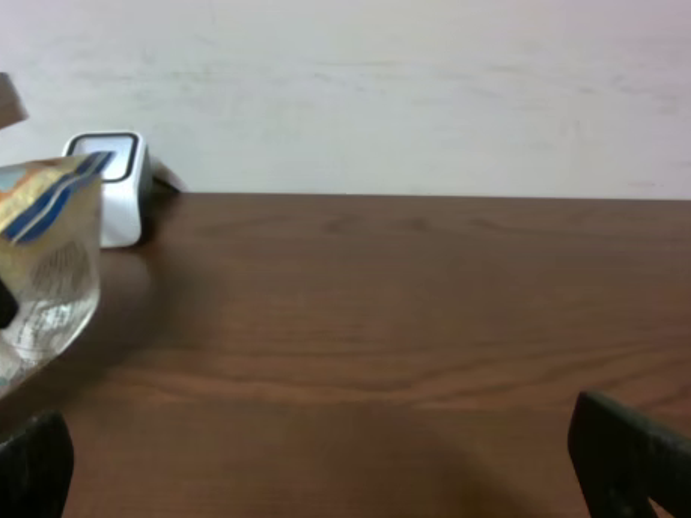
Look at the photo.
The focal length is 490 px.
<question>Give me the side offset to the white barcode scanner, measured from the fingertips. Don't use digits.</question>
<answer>Left eighteen centimetres.</answer>
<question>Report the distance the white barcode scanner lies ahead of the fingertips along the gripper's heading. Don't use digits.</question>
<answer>Forty centimetres.</answer>
